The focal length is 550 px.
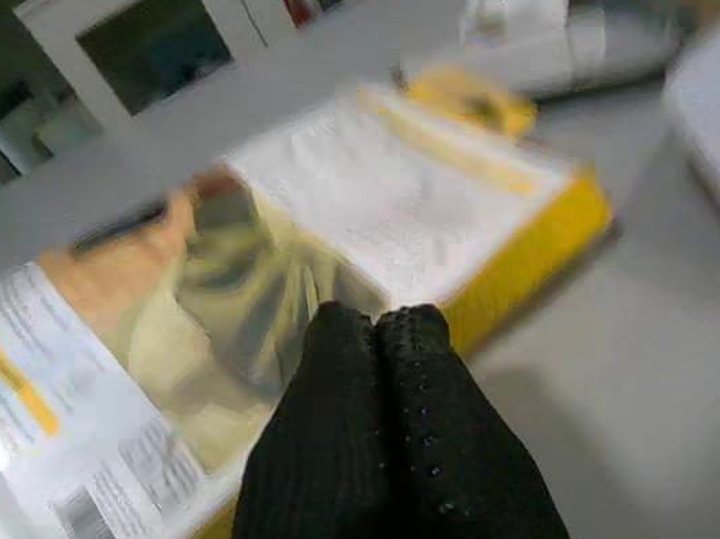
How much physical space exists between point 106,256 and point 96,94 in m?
0.950

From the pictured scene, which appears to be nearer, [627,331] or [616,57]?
[627,331]

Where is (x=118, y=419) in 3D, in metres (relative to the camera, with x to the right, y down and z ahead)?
(-0.055, 0.034, 0.123)

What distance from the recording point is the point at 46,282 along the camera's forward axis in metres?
0.145

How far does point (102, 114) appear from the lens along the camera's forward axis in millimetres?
968

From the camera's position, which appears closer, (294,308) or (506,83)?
(294,308)

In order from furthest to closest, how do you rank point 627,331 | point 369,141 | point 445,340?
point 369,141 > point 627,331 > point 445,340

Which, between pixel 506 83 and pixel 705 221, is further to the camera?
pixel 506 83

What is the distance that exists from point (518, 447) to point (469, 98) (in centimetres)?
16.1

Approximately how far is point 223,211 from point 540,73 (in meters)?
0.129

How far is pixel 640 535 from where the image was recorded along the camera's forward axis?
0.309 ft

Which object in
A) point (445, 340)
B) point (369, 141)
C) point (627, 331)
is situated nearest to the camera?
point (445, 340)

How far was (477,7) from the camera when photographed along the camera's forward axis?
0.238 meters

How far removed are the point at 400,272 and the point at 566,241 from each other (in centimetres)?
4.6

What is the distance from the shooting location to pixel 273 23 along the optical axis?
35.73 inches

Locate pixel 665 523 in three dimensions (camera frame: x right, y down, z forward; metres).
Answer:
(0.052, 0.043, 0.094)

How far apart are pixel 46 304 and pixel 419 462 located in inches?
4.74

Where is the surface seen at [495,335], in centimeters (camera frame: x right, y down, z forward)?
(3.5, 1.7, 14.3)

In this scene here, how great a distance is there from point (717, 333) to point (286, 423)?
9.7cm

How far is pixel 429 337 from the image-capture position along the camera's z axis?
0.083m

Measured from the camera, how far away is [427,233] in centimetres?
14.6

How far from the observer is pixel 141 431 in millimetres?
121

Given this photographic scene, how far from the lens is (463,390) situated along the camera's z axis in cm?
6.9
